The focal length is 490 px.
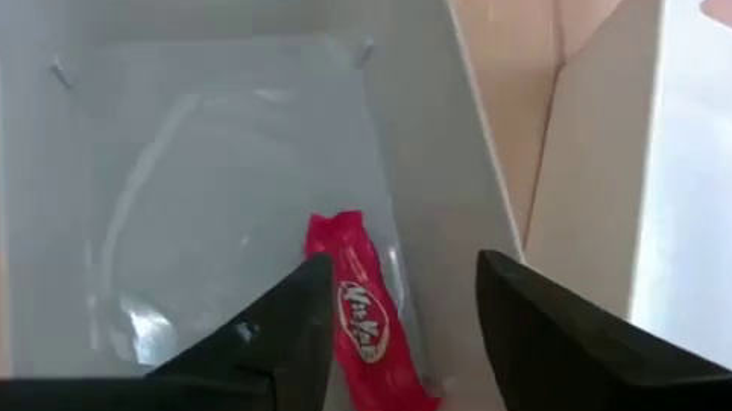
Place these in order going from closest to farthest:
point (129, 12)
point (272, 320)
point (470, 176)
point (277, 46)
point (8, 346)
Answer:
point (272, 320) → point (8, 346) → point (470, 176) → point (129, 12) → point (277, 46)

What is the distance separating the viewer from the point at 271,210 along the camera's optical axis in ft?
0.668

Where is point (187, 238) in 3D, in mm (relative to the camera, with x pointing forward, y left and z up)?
(193, 69, -13)

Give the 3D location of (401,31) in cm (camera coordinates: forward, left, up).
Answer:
(18.6, -1.4, 6.6)

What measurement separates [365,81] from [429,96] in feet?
0.198

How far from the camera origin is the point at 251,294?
0.194 meters

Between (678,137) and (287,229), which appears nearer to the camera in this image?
(287,229)

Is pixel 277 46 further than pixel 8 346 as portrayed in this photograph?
Yes

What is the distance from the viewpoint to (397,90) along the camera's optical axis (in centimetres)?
19.8

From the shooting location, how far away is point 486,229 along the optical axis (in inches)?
5.96

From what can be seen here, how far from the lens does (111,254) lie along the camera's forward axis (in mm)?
186

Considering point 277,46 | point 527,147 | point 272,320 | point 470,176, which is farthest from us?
point 527,147

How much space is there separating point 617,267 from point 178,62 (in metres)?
0.185

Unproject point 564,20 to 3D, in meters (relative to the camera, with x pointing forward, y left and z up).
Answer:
(0.272, -0.111, 0.103)

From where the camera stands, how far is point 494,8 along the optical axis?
0.263m

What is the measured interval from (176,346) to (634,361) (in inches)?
6.38

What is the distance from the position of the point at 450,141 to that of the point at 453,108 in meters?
0.011

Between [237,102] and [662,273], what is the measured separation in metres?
0.217

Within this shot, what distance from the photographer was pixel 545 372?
0.078 meters

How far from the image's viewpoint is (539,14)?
10.60 inches

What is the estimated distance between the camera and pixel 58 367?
15.0cm

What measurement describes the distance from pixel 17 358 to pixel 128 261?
0.203ft

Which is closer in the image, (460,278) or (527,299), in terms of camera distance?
(527,299)
